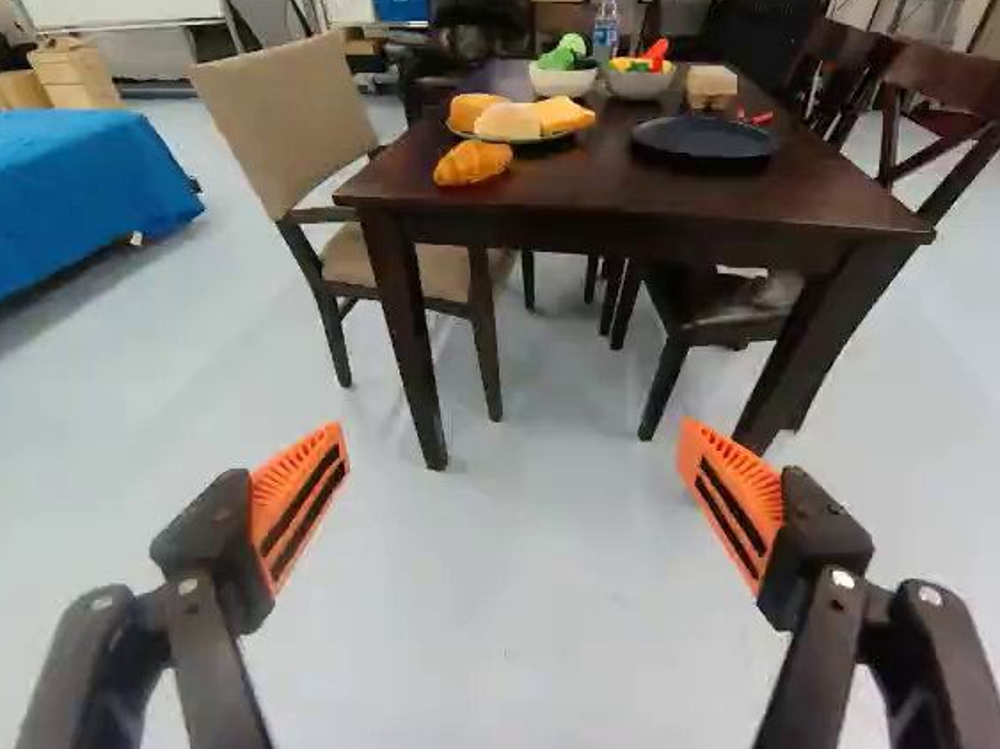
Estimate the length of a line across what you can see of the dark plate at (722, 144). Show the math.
Physical span ≈ 23.4 cm
Edges: (633, 132), (773, 152)
Span in pixels = sqrt((773 - 633)^2 + (152 - 132)^2) = 141 px
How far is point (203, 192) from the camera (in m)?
2.520
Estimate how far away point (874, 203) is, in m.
0.564
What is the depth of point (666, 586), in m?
0.851
